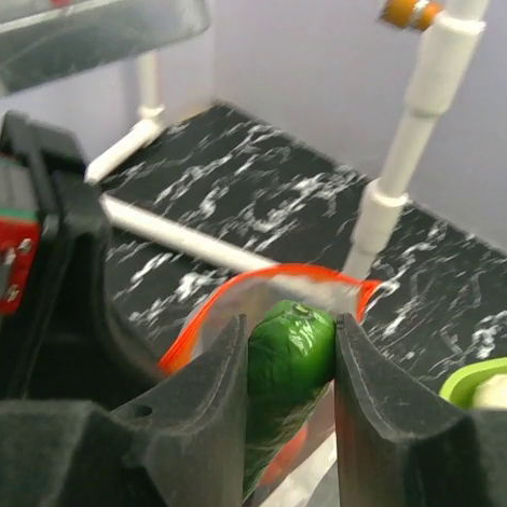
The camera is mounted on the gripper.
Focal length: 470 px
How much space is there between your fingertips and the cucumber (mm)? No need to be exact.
19 millimetres.
